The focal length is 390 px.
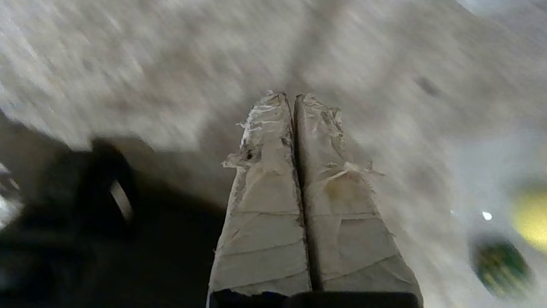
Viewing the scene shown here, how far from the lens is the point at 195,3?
379 mm

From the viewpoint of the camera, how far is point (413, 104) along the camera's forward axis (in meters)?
0.410

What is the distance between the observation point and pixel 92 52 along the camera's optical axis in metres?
0.428

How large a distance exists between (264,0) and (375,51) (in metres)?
0.121

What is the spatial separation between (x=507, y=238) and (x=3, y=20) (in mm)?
654

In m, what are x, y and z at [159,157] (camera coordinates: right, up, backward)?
(-0.152, -0.005, -0.505)

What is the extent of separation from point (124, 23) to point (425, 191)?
395 millimetres

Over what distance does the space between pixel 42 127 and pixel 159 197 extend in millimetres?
182

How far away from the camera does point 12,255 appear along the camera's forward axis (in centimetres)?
35.0

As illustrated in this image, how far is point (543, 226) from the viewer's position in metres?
0.417

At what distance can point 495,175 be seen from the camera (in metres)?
0.444

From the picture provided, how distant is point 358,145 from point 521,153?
6.72 inches

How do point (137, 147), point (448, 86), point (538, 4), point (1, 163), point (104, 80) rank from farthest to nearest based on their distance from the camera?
1. point (1, 163)
2. point (137, 147)
3. point (104, 80)
4. point (448, 86)
5. point (538, 4)

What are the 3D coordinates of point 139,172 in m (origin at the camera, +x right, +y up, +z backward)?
(-0.187, -0.025, -0.527)

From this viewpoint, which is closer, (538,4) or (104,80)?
(538,4)

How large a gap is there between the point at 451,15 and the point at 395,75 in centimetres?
7.4

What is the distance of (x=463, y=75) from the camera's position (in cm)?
38.4

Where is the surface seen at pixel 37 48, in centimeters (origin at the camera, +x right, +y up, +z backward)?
(-27.9, 12.4, -43.5)

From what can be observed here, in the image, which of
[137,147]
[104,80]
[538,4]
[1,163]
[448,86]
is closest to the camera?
[538,4]

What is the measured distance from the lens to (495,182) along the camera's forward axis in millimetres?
449

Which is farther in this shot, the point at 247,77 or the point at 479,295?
the point at 479,295

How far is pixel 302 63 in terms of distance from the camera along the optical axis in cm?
40.1

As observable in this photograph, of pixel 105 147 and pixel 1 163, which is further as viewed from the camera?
pixel 1 163
